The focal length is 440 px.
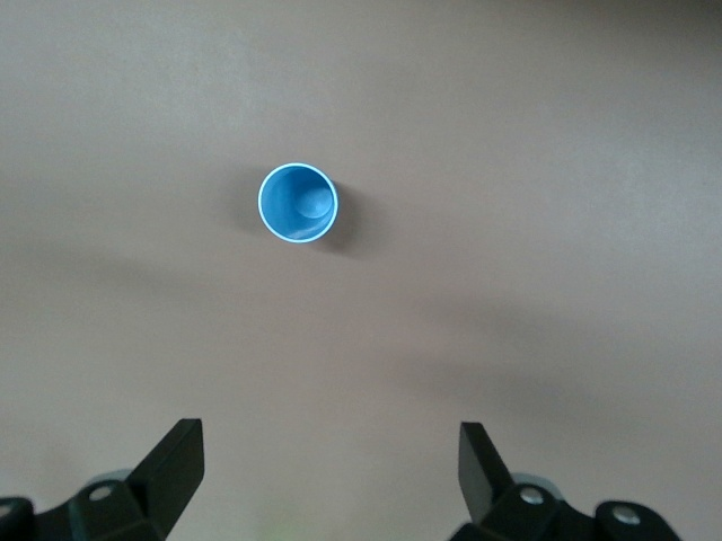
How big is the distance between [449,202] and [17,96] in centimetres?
53.2

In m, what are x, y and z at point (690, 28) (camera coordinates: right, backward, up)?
(0.362, -0.481, 0.270)

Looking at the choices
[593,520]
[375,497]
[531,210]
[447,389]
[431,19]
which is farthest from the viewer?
[375,497]

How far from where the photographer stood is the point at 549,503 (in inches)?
3.97

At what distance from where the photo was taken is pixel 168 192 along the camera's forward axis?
0.54 metres

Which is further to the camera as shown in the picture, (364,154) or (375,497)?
(375,497)

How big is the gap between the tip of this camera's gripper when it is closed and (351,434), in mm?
467

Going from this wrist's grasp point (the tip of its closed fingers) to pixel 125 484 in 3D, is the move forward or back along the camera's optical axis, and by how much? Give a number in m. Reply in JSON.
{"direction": "back", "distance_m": 0.050}

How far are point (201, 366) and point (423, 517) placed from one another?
0.38 metres

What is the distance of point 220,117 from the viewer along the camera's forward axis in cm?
51.5

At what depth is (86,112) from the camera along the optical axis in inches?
20.39

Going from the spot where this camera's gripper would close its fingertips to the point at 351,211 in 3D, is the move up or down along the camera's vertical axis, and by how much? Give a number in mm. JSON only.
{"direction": "up", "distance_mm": 134}

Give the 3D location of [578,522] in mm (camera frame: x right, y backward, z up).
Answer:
(50, -101, -59)

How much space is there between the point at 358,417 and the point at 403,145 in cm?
36.1

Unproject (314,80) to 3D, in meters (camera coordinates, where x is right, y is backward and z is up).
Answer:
(-0.058, -0.503, 0.222)

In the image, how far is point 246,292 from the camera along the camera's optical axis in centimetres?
56.1

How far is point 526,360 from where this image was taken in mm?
570

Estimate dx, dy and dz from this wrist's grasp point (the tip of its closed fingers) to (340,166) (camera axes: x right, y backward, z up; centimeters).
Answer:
(-1.8, -36.0, 18.7)

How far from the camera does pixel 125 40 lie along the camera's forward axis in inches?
19.66

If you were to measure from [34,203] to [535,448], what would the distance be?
0.73 m

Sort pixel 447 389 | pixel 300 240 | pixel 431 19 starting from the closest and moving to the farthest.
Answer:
pixel 300 240, pixel 431 19, pixel 447 389

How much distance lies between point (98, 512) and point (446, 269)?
48.1 centimetres

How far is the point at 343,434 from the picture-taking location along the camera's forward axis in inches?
23.68

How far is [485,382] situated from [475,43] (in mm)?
417

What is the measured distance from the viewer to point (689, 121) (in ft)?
1.64

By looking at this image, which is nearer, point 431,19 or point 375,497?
point 431,19
